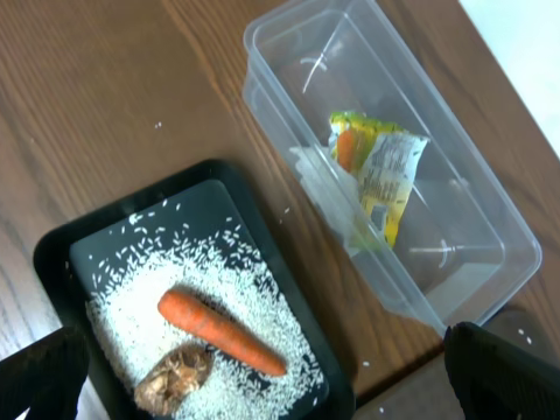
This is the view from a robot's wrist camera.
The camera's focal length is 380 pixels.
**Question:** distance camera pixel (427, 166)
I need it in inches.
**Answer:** Estimated at 15.9 inches.

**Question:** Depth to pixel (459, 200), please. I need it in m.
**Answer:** I'd estimate 0.395 metres.

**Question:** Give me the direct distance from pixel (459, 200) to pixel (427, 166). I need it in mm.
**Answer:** They're about 47 millimetres apart.

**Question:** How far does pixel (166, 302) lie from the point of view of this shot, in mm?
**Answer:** 329 millimetres.

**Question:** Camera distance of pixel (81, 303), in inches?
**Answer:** That's 13.1 inches.

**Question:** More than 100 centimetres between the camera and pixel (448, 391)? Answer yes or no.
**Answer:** no

